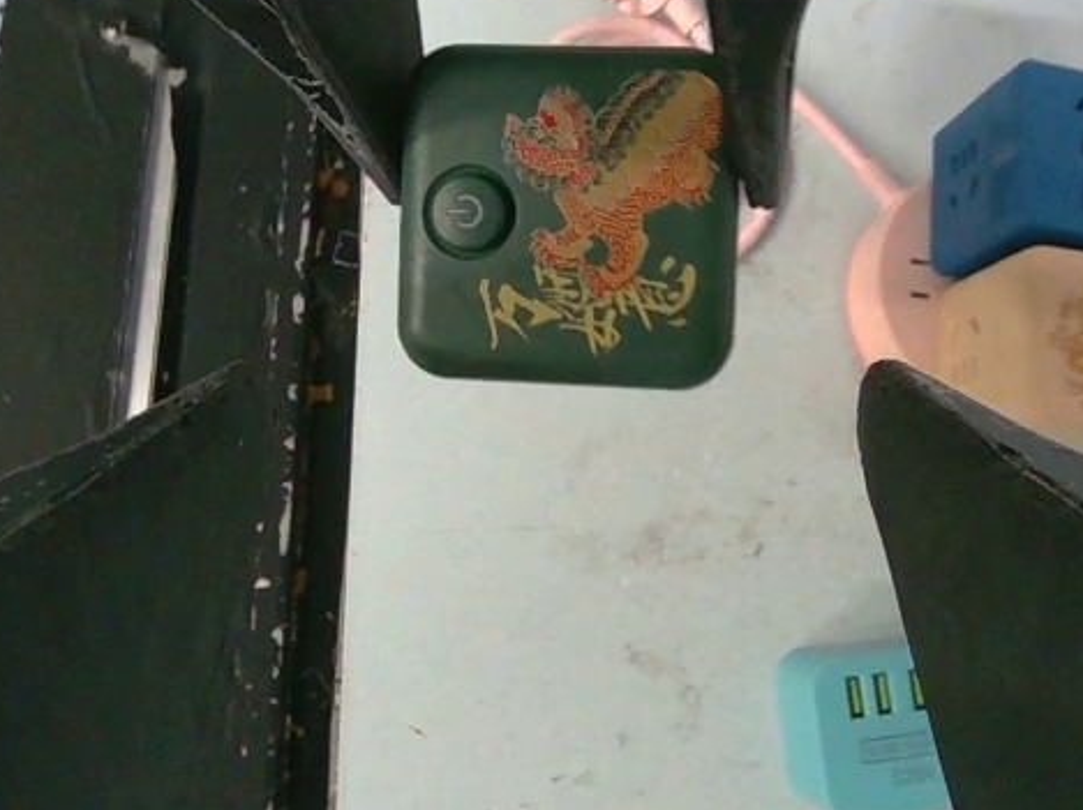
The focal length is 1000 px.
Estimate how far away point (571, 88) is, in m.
0.161
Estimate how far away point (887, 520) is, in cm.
13.5
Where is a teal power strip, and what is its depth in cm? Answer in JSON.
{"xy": [860, 739], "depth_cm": 31.3}
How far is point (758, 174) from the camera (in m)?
0.159
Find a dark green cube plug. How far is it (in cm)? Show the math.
Position in the image: (573, 192)
Edge pixels: (402, 211), (734, 220)
Size in the image = √((734 − 402)² + (220 − 211)²) = 332 px
Physical size ≈ 5.5 cm
Distance from the camera = focal length × physical size / size in the image = 1000 × 5.5 / 332 = 16.6 cm
